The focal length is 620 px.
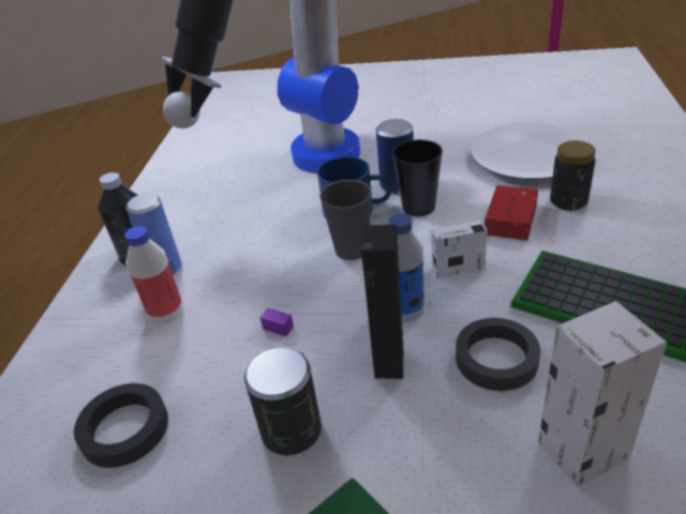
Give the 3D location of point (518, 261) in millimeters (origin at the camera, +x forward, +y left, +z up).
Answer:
(950, -270, -7)

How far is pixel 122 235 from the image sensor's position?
100.0cm

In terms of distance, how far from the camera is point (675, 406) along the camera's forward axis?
719mm

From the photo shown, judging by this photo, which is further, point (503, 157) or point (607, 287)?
point (503, 157)

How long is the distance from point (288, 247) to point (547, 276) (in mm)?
415

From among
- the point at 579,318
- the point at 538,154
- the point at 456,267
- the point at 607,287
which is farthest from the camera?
the point at 538,154

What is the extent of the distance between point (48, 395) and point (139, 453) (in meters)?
0.190

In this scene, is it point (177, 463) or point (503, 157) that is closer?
point (177, 463)

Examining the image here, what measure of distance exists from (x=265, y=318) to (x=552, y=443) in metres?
0.409

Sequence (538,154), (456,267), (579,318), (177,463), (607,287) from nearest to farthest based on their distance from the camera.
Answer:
(579,318) → (177,463) → (607,287) → (456,267) → (538,154)

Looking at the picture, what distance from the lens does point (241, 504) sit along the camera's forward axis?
2.217 ft

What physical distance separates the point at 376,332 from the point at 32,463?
446mm

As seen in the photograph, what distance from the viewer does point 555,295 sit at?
0.860 meters

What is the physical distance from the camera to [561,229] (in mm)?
1002

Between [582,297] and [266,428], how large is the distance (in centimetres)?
47.0

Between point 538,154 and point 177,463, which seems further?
point 538,154

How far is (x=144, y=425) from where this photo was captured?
0.744 metres

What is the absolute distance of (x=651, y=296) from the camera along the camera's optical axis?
33.05 inches

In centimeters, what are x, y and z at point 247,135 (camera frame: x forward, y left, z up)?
(138.5, 21.5, 27.3)

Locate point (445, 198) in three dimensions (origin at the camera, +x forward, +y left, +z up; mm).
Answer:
(1106, -184, 105)

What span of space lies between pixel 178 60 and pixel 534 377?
26.40 inches

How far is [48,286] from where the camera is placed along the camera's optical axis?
8.043ft

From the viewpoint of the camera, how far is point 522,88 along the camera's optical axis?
4.703 ft
